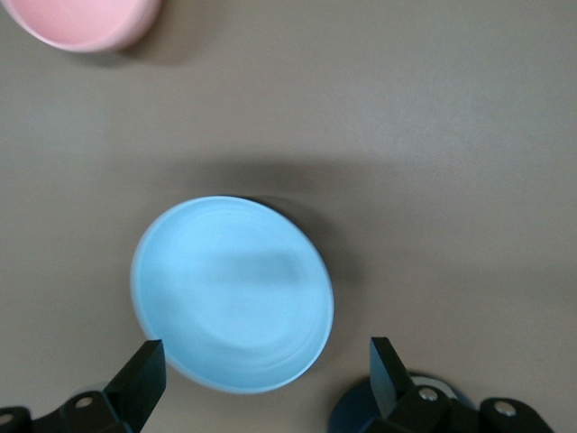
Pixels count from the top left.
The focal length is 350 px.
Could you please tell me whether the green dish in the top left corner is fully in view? It's pink, and only partly in view.
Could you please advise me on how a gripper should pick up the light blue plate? Please grip it gently by the rim and keep it level while lifting.
How far does the camera sit from the light blue plate at (x=233, y=293), in cm? Answer in a sentence. The distance from the camera to the light blue plate at (x=233, y=293) comes out to 35.2 centimetres.
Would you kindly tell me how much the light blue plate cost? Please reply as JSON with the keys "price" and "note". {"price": null, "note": "The price can't be told from the photo."}
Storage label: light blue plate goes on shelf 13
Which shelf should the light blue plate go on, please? Shelf 13, please.
